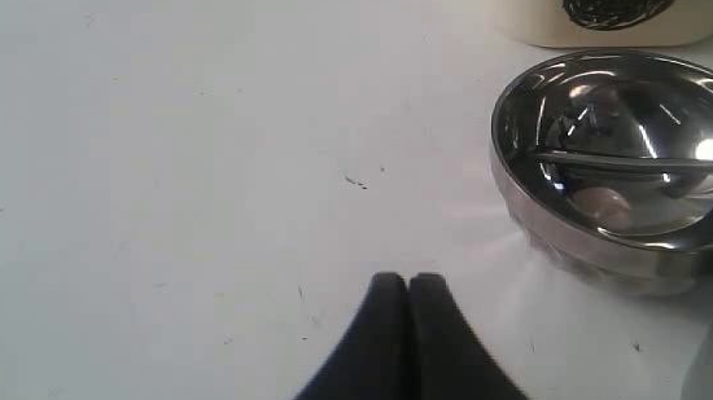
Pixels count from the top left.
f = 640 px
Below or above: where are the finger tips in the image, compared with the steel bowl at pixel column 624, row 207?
below
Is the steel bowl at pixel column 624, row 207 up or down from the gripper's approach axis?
down
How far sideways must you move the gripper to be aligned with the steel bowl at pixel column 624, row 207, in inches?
3.6 inches to the right
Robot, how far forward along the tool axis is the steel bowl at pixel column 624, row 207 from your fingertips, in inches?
5.5 inches
